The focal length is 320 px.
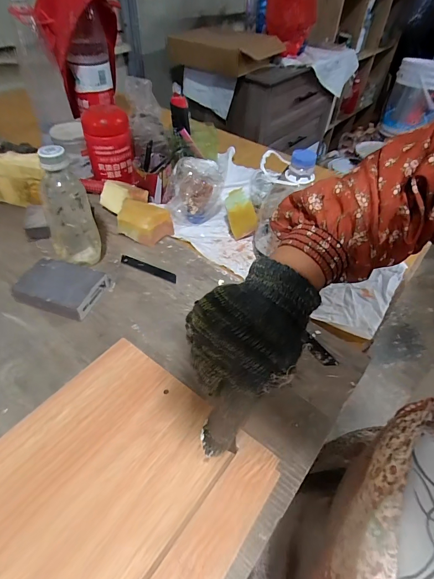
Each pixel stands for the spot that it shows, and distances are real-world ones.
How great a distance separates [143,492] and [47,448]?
0.084 metres

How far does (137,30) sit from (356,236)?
1181mm

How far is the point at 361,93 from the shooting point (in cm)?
218.4

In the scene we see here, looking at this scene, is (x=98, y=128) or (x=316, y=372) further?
(x=98, y=128)

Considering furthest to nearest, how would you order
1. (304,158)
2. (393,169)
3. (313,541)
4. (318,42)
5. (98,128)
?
1. (318,42)
2. (98,128)
3. (304,158)
4. (313,541)
5. (393,169)

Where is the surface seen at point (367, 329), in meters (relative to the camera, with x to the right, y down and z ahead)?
(0.203, 0.054, 0.437)

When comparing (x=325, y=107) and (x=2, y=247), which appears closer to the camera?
(x=2, y=247)

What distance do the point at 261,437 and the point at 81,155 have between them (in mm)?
579

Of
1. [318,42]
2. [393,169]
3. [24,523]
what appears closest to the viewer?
[24,523]

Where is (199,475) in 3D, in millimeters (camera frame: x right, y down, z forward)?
(-14, 143, 250)

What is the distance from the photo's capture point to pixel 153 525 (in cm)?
22.8

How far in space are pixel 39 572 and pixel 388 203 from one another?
35.6 cm

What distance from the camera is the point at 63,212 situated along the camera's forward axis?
15.96 inches

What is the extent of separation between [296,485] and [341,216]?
24.4 cm

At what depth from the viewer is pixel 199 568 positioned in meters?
0.211

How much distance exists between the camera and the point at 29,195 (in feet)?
1.796

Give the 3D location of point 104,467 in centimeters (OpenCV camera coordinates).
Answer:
(-8.6, 13.7, 24.9)

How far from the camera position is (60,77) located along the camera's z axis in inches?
24.84

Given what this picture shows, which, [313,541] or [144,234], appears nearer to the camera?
[313,541]

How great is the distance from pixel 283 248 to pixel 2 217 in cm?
50.6

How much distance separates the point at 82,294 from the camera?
16.34 inches

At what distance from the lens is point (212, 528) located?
0.227 metres

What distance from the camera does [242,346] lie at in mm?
221
